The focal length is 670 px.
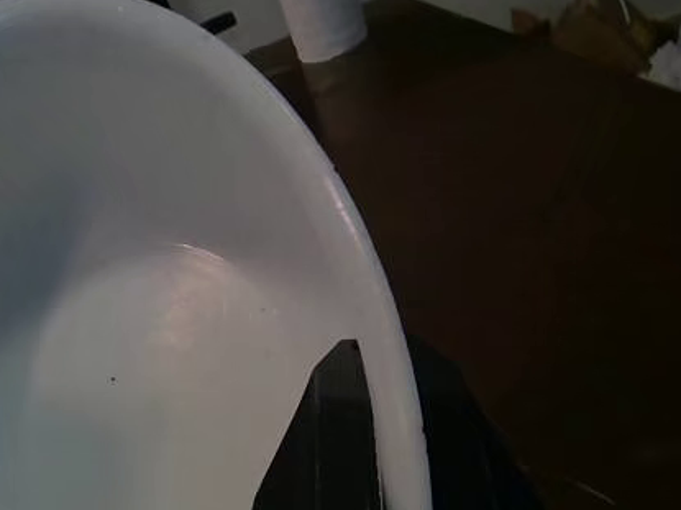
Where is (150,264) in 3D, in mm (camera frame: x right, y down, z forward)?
(-37, 2, 130)

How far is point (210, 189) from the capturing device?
111 mm

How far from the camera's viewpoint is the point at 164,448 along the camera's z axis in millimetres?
123

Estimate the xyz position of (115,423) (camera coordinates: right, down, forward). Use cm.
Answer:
(-4.5, 3.4, 12.9)

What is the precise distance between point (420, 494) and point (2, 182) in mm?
102

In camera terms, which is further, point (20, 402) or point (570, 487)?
point (570, 487)

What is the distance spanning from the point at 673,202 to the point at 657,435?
0.427ft

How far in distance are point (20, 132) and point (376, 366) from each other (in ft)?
0.278

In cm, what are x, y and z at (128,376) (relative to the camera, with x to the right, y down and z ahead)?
(-4.2, 2.4, 12.9)

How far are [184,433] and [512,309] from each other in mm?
194

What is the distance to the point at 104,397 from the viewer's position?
0.131 metres

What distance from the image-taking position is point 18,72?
107 mm

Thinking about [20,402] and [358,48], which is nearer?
[20,402]

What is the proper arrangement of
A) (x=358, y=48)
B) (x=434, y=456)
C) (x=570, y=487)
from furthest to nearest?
1. (x=358, y=48)
2. (x=570, y=487)
3. (x=434, y=456)

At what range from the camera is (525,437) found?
0.762 ft

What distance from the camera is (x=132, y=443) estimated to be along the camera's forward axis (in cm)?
12.7

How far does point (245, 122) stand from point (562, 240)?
10.04 inches

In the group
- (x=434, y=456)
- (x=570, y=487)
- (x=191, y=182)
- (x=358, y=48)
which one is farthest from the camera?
(x=358, y=48)

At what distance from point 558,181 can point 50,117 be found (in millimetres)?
288

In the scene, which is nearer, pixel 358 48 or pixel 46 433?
pixel 46 433

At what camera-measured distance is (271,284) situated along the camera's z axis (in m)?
0.113

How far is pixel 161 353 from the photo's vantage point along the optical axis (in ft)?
0.414

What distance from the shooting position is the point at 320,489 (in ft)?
0.219
